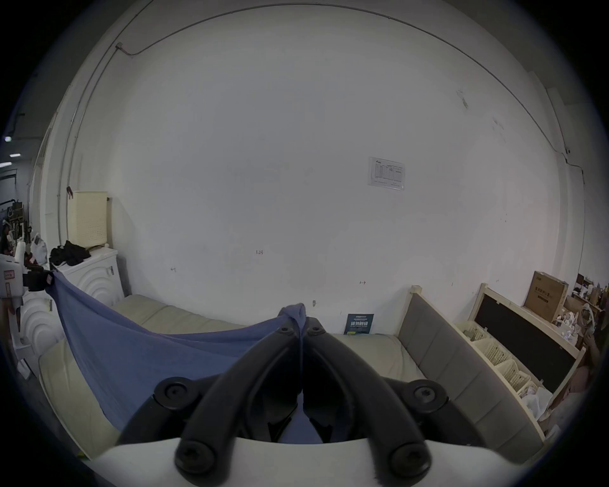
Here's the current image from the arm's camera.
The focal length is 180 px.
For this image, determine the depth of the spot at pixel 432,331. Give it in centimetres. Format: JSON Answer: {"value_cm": 67.2}
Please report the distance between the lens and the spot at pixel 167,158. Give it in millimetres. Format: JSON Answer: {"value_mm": 915}
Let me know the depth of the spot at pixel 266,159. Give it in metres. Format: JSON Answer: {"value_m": 0.911}
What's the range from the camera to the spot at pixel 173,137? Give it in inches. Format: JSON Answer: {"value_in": 34.9}
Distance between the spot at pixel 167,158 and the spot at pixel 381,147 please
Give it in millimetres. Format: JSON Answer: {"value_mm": 1381}
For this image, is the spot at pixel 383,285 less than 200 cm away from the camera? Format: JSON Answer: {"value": true}
